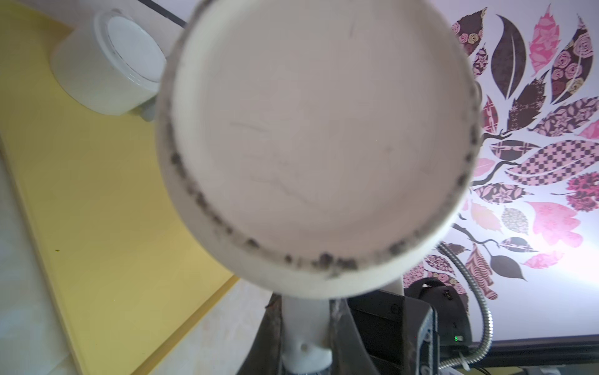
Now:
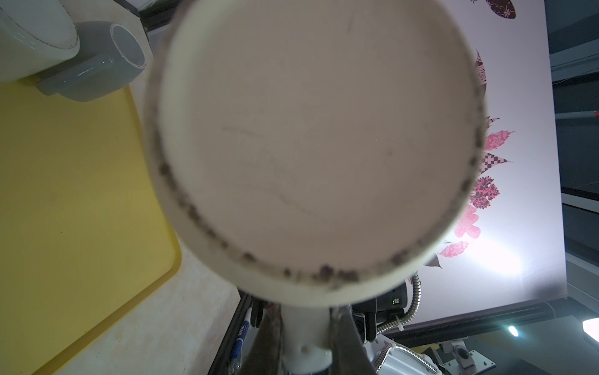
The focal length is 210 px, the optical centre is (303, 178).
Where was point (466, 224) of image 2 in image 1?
[562, 230]
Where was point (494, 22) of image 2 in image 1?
out of view
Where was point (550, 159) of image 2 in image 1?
out of view
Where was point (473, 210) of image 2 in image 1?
[572, 213]
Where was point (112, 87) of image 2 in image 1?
hidden
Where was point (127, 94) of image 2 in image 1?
hidden
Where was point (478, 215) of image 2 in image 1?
[580, 220]
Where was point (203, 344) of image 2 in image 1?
hidden
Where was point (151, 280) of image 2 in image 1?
[226, 278]
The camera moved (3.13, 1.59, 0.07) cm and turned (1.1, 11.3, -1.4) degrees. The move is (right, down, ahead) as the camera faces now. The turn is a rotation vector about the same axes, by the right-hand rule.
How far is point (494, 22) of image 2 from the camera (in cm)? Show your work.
Match in image 1: out of view, so can't triangulate
Estimated depth ≈ 51.8 cm
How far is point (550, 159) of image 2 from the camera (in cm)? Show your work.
Match in image 1: out of view, so can't triangulate
Estimated depth ≈ 56.2 cm
